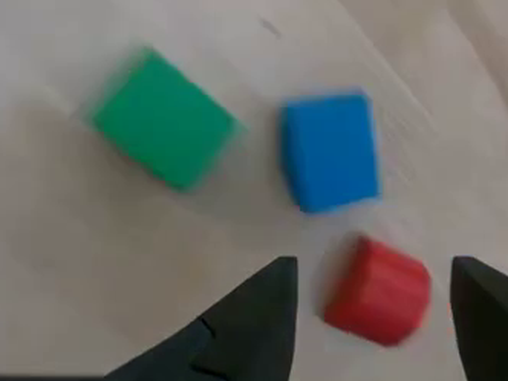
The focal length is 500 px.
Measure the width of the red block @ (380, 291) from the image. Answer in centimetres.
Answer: ~3.6 cm
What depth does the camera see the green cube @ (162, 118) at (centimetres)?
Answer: ~15.4 cm
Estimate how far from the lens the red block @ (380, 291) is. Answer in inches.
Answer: ~7.3 in
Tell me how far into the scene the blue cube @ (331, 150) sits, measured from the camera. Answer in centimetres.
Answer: ~17.2 cm
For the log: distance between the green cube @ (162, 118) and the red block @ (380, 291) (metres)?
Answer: ~0.098 m
